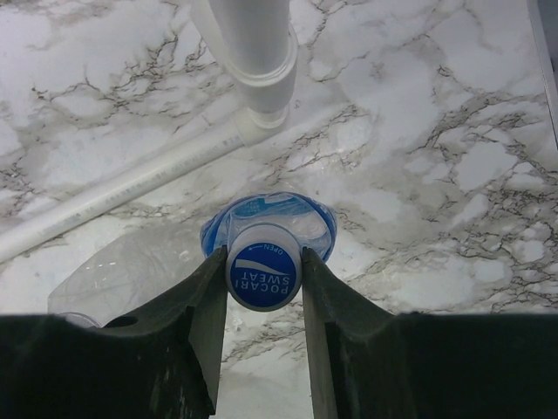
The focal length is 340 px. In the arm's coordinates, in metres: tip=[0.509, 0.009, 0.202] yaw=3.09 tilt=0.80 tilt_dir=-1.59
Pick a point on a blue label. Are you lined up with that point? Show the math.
Blue label: at (262, 270)
Spot straight below the gripper: (268, 256)
Gap right in the image ≈ -0.001 m
Gap up in the image ≈ -0.002 m
Image right, in the arm's axes = (cos(yaw), sin(yaw)) = (cos(3.09), sin(3.09)) = (-0.999, 0.052)
Image up, in the arm's axes = (-sin(yaw), cos(yaw)) = (-0.052, -0.999)
Move = gap right × image right + gap up × image up = -0.001 × (-0.999, 0.052) + (-0.002) × (-0.052, -0.999) = (0.001, 0.002) m
Target = tip + move = (0.509, 0.009) + (0.001, 0.002) = (0.510, 0.011) m
Distance to move = √(0.001² + 0.002²) = 0.002 m
Lined up (within 0.02 m)? 0.002 < 0.02, so yes
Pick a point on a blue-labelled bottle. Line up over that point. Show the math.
Blue-labelled bottle: at (264, 229)
Spot straight below the gripper: (268, 256)
Gap right in the image ≈ -0.001 m
Gap up in the image ≈ 0.013 m
Image right, in the arm's axes = (cos(yaw), sin(yaw)) = (cos(3.09), sin(3.09)) = (-0.999, 0.052)
Image up, in the arm's axes = (-sin(yaw), cos(yaw)) = (-0.052, -0.999)
Move = gap right × image right + gap up × image up = -0.001 × (-0.999, 0.052) + 0.013 × (-0.052, -0.999) = (0.000, -0.013) m
Target = tip + move = (0.509, 0.009) + (0.000, -0.013) = (0.509, -0.004) m
Distance to move = √(0.000² + (-0.013)²) = 0.013 m
Lined up already (within 0.02 m)? 0.013 < 0.02, so yes
